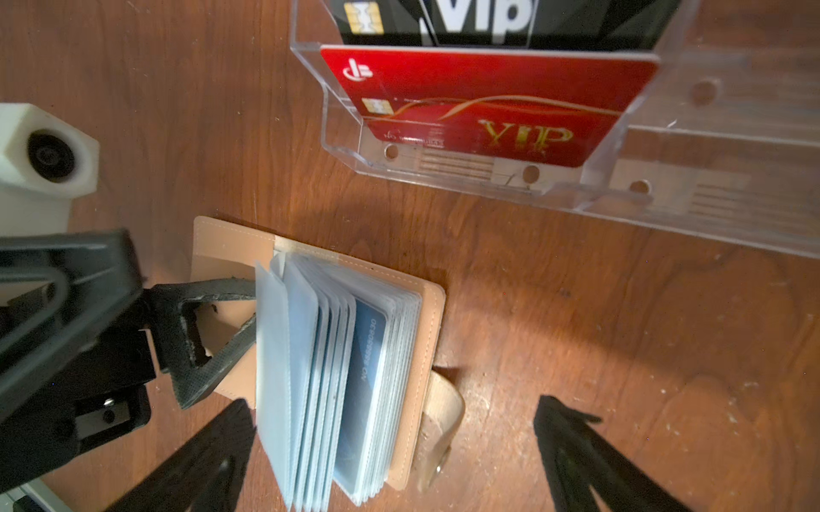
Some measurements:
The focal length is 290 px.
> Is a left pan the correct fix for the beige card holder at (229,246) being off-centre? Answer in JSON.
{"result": "yes"}
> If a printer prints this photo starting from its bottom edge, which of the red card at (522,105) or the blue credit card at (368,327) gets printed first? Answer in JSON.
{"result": "the blue credit card"}
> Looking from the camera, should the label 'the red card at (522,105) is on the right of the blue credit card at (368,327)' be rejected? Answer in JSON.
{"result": "no"}
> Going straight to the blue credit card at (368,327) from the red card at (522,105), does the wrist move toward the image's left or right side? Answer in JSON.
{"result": "left"}
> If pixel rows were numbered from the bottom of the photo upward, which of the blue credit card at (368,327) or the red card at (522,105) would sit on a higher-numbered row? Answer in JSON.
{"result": "the red card"}
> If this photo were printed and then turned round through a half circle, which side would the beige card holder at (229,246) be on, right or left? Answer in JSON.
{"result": "right"}
